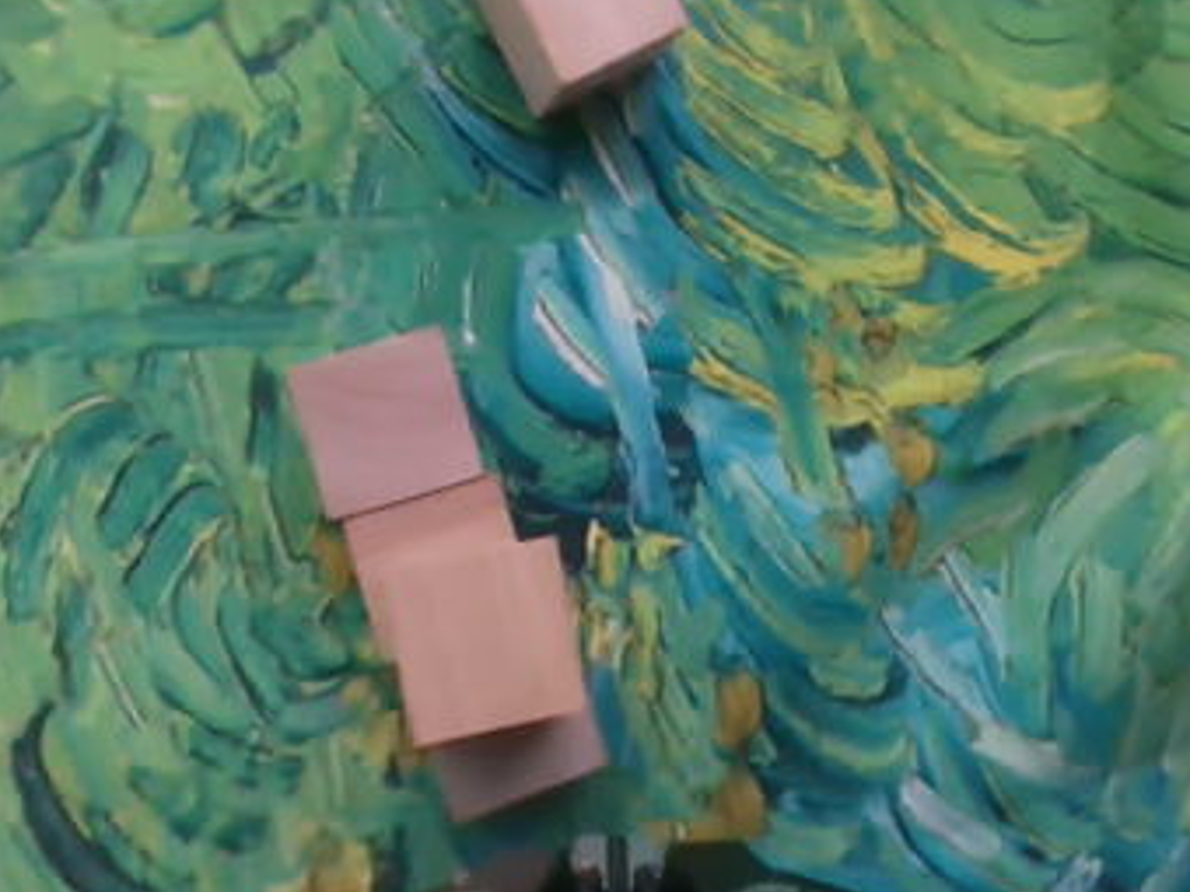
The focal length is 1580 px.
The light wooden block at (470,606) measures 31 mm across.
